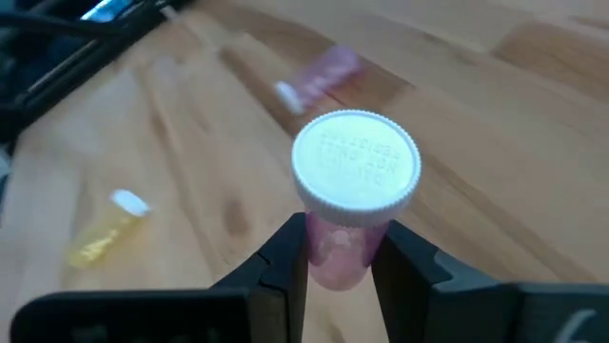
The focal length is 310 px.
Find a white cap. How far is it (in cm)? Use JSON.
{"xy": [356, 157], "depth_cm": 6.3}
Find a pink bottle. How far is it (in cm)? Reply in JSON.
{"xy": [337, 65], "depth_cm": 24.9}
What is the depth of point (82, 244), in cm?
26.3
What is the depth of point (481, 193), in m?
0.154
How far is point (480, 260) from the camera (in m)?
0.139
